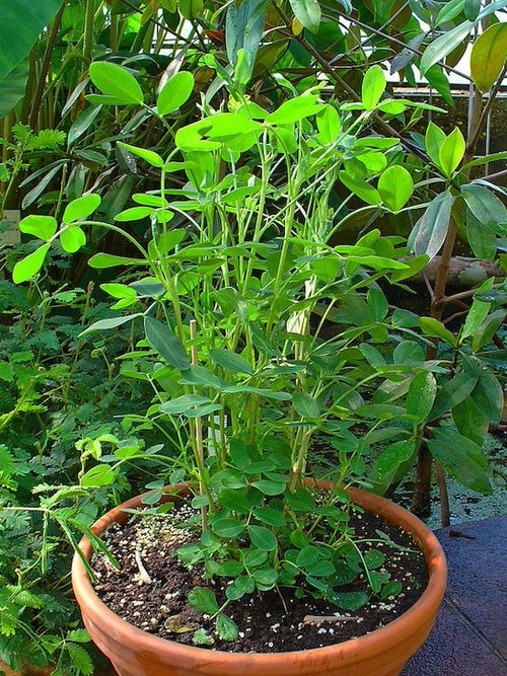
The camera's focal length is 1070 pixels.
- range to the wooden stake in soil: 1111 millimetres.
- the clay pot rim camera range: 1002 millimetres.
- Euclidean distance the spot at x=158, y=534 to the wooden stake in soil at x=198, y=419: 202 millimetres.
